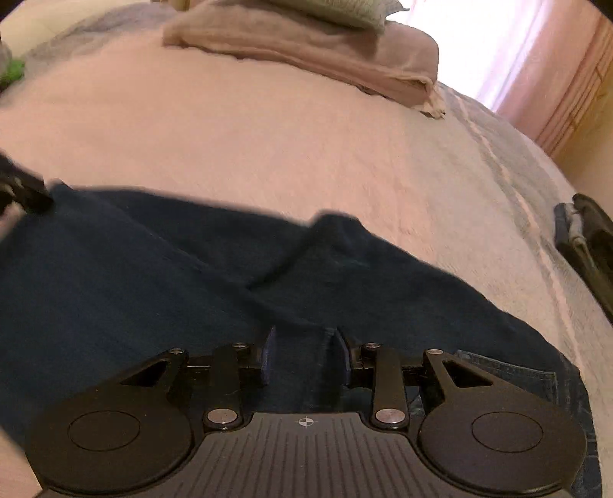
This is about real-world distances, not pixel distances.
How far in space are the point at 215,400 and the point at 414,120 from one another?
24.41 inches

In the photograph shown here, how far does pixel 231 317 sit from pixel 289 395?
4.5 centimetres

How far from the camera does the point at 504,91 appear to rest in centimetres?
125.1

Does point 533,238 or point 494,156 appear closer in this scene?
point 533,238

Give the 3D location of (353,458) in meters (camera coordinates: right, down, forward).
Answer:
(0.009, 0.037, 0.045)

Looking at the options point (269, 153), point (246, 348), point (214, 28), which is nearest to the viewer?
point (246, 348)

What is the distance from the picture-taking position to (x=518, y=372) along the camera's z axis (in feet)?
0.451

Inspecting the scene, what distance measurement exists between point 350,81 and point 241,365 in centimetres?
64.8

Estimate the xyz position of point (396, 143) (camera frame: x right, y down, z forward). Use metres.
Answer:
(0.141, -0.195, 0.411)

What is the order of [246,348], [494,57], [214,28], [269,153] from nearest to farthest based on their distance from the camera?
[246,348] < [269,153] < [214,28] < [494,57]

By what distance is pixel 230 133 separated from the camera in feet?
0.955

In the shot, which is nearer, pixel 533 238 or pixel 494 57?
pixel 533 238

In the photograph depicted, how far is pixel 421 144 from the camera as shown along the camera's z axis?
44.1cm

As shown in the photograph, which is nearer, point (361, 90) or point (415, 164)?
point (415, 164)

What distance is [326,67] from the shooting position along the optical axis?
1.728 ft

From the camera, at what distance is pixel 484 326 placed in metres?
0.178

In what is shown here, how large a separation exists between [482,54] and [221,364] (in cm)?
199.8

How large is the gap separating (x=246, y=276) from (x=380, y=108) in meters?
0.507

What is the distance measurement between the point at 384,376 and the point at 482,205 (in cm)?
41.3

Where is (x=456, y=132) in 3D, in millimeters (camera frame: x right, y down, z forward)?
(358, -320, 569)

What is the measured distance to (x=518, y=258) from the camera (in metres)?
0.318

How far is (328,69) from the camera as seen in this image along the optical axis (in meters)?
0.529

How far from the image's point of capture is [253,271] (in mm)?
148
